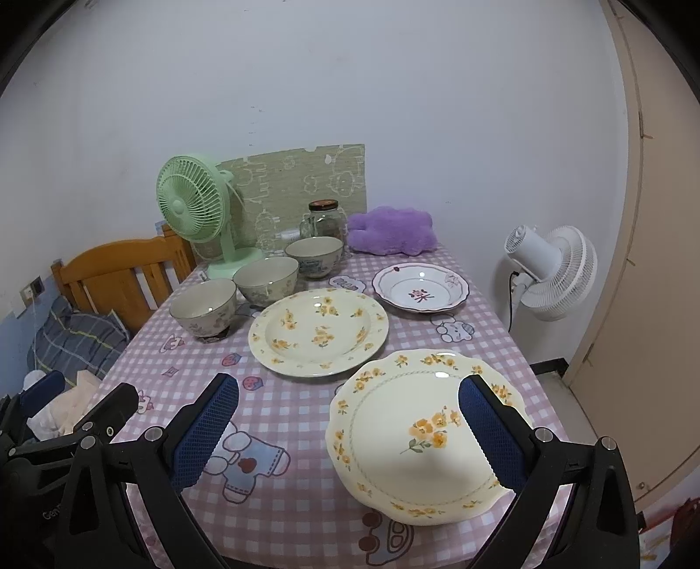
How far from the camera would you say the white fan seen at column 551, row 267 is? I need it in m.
Around 0.562 meters.

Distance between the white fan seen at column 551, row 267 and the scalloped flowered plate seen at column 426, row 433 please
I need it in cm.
Around 59.3 centimeters.

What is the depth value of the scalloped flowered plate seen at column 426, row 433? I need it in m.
The scalloped flowered plate seen at column 426, row 433 sits about 0.259 meters away.

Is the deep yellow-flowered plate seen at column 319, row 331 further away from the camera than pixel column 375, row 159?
no

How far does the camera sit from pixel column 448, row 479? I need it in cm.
Around 20.5 centimeters.

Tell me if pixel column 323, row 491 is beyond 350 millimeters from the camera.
no

